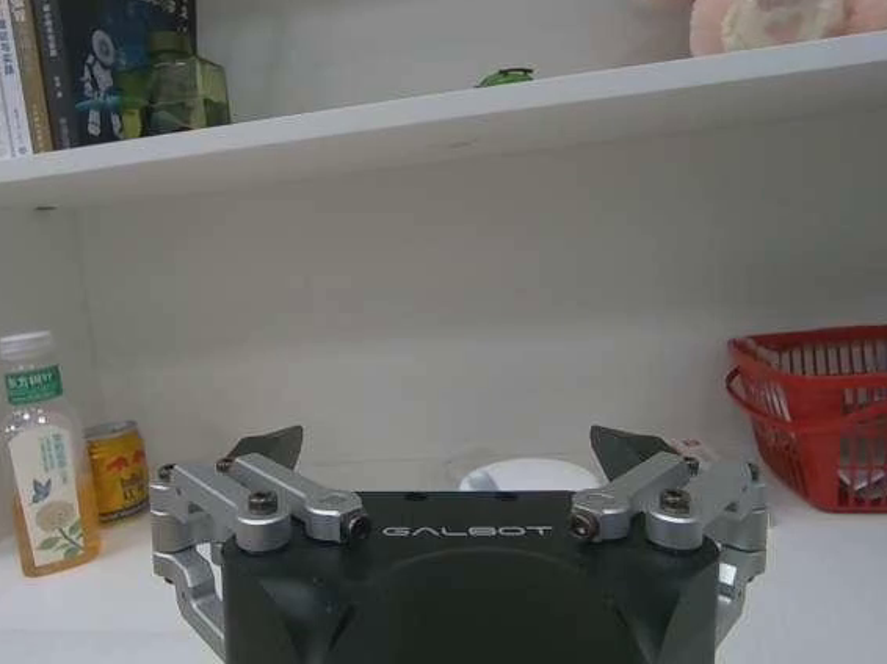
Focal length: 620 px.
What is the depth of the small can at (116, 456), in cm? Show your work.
Real size ~ 9.3 cm
Endpoints: (111, 422), (127, 515)
Apparent size = sqrt((127 - 111)**2 + (515 - 422)**2) = 94 px
Depth = focal length * real size / apparent size = 620 * 9.3 / 94 = 61.3 cm
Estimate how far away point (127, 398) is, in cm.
74.9
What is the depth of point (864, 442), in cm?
45.6
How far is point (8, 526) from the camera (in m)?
0.61
